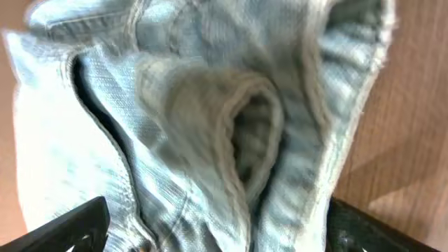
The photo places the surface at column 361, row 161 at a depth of 9.0 cm.
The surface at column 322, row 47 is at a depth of 8.3 cm.
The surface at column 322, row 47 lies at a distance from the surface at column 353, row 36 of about 1.2 cm.
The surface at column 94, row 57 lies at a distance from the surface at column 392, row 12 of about 12.0 cm.
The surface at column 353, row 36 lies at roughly 8.2 cm from the camera.
